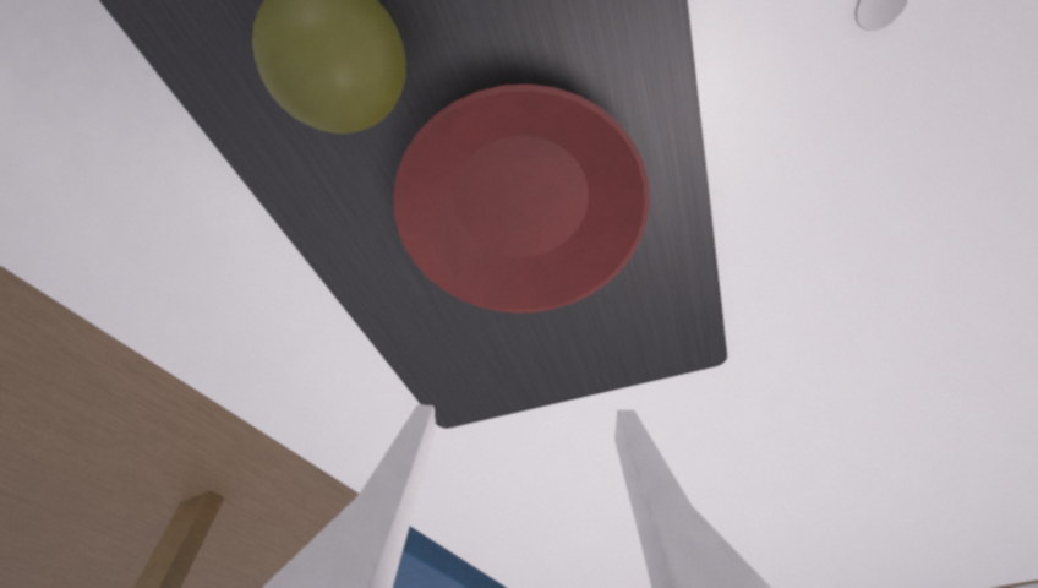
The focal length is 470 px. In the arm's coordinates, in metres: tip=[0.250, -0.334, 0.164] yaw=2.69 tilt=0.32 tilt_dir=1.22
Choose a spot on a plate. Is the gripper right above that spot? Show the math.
Plate: pixel (522, 199)
Where the gripper would land: (519, 203)
Error right in the image ≈ 0.002 m
Error up in the image ≈ 0.003 m
Image right, in the arm's axes = (cos(yaw), sin(yaw)) = (cos(2.69), sin(2.69)) = (-0.900, 0.436)
Image up, in the arm's axes = (-sin(yaw), cos(yaw)) = (-0.436, -0.900)
Move = error right * image right + error up * image up = 0.002 * (-0.900, 0.436) + 0.003 * (-0.436, -0.900) = (-0.003, -0.002) m
New position = tip + move = (0.250, -0.334) + (-0.003, -0.002) = (0.247, -0.336) m
Length of the move = sqrt((-0.003)^2 + (-0.002)^2) = 0.004 m
Lined up (within 0.02 m)? 0.004 < 0.02, so yes
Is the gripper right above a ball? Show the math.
Ball: pixel (331, 61)
Where the gripper would land: (519, 203)
Error right in the image ≈ -0.074 m
Error up in the image ≈ 0.092 m
Image right, in the arm's axes = (cos(yaw), sin(yaw)) = (cos(2.69), sin(2.69)) = (-0.900, 0.436)
Image up, in the arm's axes = (-sin(yaw), cos(yaw)) = (-0.436, -0.900)
Move = error right * image right + error up * image up = -0.074 * (-0.900, 0.436) + 0.092 * (-0.436, -0.900) = (0.026, -0.115) m
New position = tip + move = (0.250, -0.334) + (0.026, -0.115) = (0.276, -0.449) m
Length of the move = sqrt(0.026^2 + (-0.115)^2) = 0.118 m
Lined up (within 0.02 m)? 0.118 >= 0.02, so no
